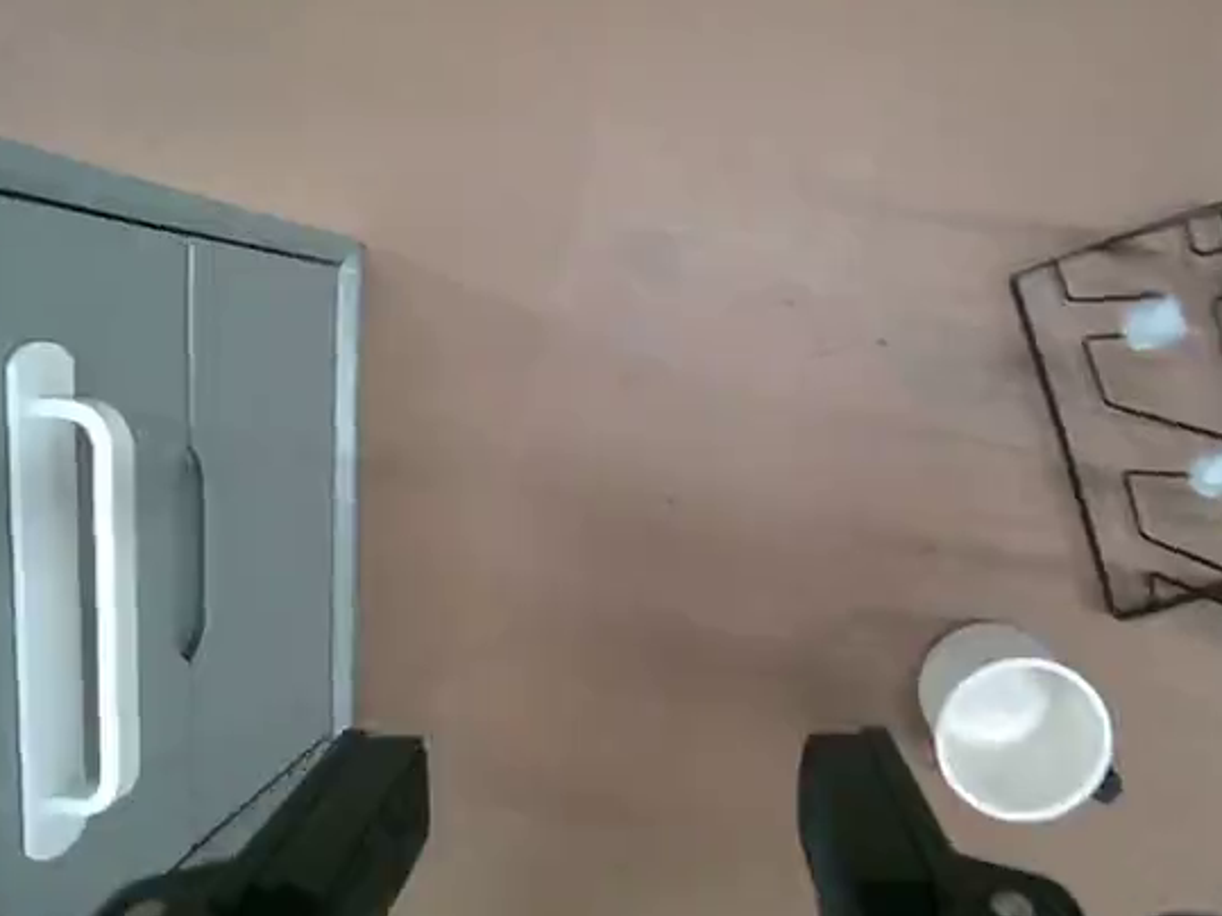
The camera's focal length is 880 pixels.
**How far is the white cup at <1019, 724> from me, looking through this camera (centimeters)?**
56.1 cm

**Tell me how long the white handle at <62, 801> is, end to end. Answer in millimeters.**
184 mm

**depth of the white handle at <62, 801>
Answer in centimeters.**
33.9 cm

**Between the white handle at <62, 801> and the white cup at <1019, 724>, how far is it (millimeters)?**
512 mm

